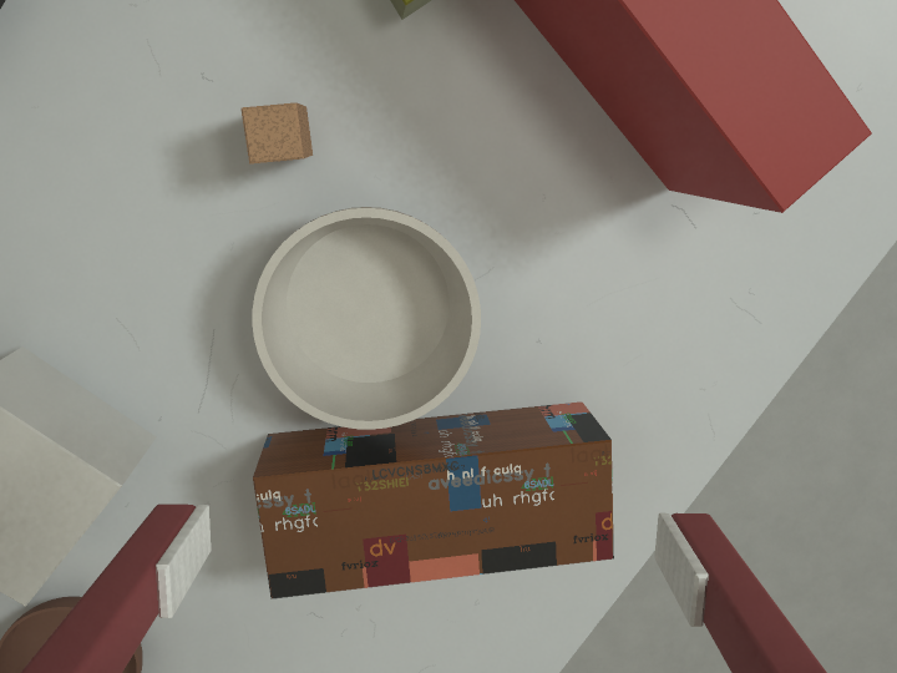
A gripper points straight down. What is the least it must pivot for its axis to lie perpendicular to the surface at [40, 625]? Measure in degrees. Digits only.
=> 0
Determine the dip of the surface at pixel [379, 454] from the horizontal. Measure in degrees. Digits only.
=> 90
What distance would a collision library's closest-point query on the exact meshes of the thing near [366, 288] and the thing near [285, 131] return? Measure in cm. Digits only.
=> 2.4
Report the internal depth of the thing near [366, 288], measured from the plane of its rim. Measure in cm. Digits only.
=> 3.4
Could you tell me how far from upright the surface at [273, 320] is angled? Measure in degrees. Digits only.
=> 12
